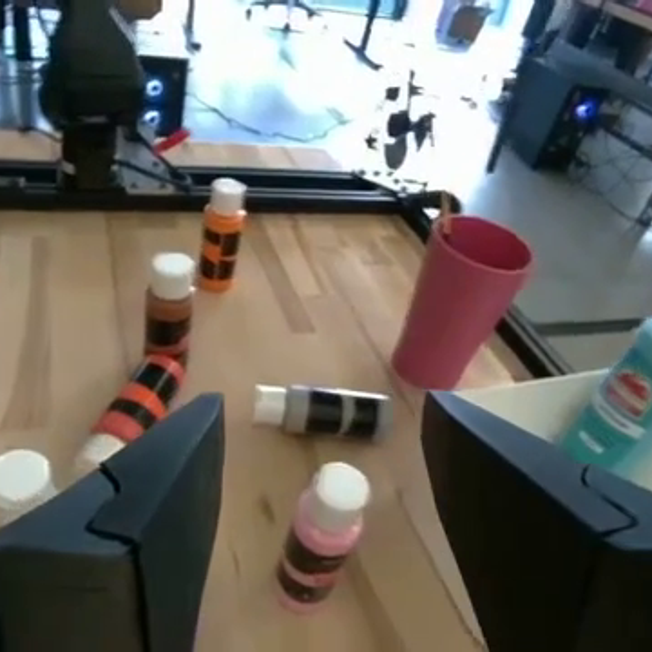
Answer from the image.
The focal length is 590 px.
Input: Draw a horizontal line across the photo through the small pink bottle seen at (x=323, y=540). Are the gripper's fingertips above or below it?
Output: In the photo, the gripper's fingertips are above the small pink bottle seen at (x=323, y=540).
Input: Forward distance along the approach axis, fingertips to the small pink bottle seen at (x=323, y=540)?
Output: 13.3 cm more.
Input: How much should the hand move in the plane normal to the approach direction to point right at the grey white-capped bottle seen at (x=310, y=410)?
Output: Shift 0.9 cm right and 14.7 cm down.
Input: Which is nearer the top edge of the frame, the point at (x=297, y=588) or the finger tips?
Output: The finger tips are nearer the top of the frame than the point at (x=297, y=588).
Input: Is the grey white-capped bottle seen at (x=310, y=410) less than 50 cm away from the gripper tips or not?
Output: Yes.
